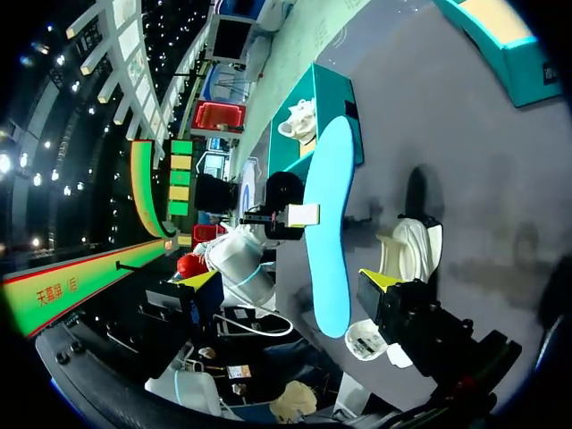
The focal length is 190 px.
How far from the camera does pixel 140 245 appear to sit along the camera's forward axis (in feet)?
18.967

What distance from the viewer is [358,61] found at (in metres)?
0.442

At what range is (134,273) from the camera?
5255 mm

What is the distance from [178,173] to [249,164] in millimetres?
3559

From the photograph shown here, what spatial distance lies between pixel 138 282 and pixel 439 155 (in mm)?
8369

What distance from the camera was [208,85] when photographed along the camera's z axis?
6327 millimetres

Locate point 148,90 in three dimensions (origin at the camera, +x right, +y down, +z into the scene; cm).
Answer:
(-573.1, -466.2, 499.0)

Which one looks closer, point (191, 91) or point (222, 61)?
point (222, 61)

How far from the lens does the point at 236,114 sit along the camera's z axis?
7.017m

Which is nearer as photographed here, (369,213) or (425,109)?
(425,109)

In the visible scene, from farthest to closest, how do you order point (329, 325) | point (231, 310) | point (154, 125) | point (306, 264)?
1. point (154, 125)
2. point (231, 310)
3. point (306, 264)
4. point (329, 325)

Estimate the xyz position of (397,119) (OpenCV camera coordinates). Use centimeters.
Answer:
(24.0, -19.3, 34.4)

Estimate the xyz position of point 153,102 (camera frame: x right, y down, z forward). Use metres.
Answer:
(-5.728, -4.324, 5.502)

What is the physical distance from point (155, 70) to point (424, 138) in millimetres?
9091

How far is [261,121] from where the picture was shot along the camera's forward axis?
4895 millimetres

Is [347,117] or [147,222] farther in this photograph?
[147,222]

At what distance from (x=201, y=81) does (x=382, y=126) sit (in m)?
9.270

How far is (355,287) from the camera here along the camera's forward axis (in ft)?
1.441

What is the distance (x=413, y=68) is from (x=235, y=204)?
7218 millimetres

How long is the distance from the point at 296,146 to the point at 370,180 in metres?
0.449

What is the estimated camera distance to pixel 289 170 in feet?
1.788

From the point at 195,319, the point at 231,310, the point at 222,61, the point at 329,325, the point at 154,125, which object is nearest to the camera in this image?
the point at 195,319

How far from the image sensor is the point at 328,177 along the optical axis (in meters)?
0.200
